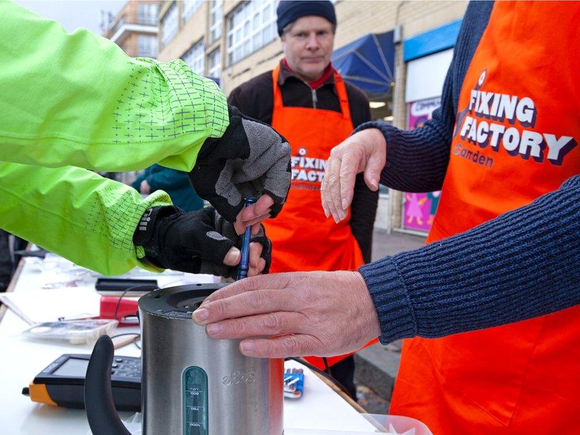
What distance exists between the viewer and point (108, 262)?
0.94m

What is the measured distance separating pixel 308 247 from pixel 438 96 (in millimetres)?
4734

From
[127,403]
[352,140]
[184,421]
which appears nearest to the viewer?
[184,421]

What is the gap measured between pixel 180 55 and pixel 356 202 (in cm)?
2046

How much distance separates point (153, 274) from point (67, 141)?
1.72 m

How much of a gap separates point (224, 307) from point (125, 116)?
0.82 ft

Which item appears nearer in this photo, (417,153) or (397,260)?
(397,260)

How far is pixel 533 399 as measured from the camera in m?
0.92

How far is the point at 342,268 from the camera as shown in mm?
2214

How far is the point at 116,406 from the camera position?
0.90 meters

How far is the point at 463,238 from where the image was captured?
725 mm

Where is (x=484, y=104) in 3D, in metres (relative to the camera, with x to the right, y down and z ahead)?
(0.39, -0.23, 1.04)

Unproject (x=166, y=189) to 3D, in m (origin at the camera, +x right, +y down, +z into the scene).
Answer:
(-0.84, -0.19, 3.41)

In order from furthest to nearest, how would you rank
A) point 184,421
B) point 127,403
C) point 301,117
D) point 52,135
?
1. point 301,117
2. point 127,403
3. point 184,421
4. point 52,135

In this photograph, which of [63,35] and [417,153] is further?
[417,153]

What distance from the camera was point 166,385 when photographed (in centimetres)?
65

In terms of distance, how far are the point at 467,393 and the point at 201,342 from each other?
622 mm

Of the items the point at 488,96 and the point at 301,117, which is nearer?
the point at 488,96

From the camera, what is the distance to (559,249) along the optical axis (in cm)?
69

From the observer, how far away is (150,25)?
34281 mm

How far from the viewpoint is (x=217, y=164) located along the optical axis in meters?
0.67

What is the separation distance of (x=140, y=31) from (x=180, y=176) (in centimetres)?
3464

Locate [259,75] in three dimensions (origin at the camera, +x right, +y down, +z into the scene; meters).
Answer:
(-0.14, -0.65, 2.34)
